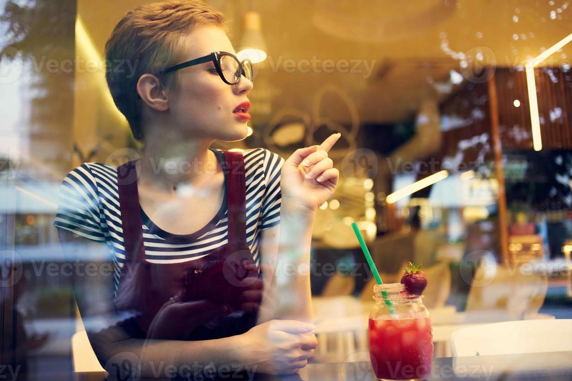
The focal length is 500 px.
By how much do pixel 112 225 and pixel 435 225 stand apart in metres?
4.09

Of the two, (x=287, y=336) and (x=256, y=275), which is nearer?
(x=287, y=336)

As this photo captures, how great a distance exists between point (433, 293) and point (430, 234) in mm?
2223

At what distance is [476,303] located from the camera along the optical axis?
2.72 m

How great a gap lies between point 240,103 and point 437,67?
3.60 m

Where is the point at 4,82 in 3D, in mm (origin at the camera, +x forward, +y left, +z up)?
(1323, 756, 290)

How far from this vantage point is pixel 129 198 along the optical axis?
1037mm

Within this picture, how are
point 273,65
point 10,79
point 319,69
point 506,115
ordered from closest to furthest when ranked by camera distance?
point 10,79
point 506,115
point 273,65
point 319,69

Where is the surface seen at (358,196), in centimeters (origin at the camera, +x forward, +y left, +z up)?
(503, -72, -6)

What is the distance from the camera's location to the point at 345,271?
3838 mm

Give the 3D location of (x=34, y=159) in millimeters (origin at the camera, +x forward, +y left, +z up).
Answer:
(1435, 729, 90)

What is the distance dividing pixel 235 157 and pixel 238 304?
1.03 feet

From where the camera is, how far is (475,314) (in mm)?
2503

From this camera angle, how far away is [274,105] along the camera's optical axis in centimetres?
371

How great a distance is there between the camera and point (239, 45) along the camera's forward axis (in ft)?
4.16

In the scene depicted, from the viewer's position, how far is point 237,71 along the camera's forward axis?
1054mm

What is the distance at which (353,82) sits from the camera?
14.3 feet

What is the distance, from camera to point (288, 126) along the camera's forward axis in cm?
360

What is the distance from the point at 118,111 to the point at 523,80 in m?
1.32

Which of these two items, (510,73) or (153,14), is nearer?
(153,14)

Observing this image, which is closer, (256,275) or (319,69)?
(256,275)

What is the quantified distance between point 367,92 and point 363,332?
251 cm

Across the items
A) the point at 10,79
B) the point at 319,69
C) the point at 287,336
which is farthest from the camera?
the point at 319,69
